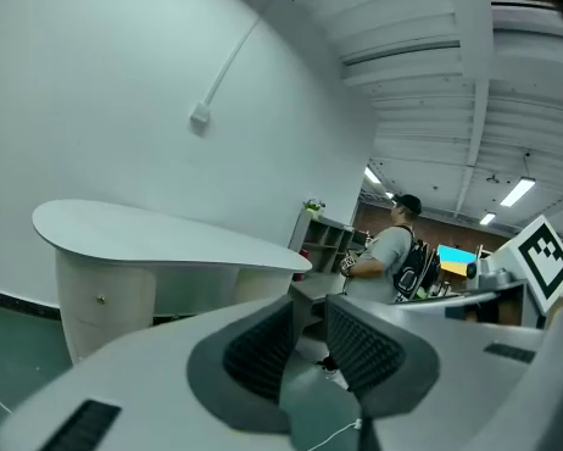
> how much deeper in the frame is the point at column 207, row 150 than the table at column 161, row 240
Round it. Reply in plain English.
The extra depth of the point at column 207, row 150 over the table at column 161, row 240 is 0.4 m.
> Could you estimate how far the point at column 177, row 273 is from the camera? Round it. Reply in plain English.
The camera sees the point at column 177, row 273 at a depth of 1.0 m.
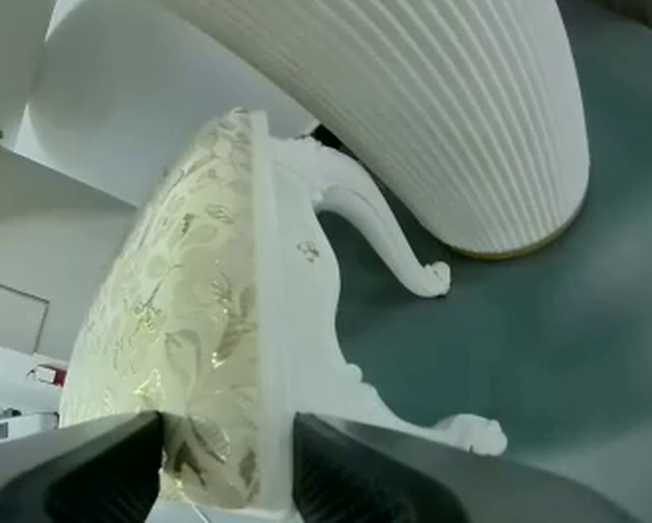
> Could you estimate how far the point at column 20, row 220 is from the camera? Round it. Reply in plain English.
The camera sees the point at column 20, row 220 at a depth of 0.3 m.
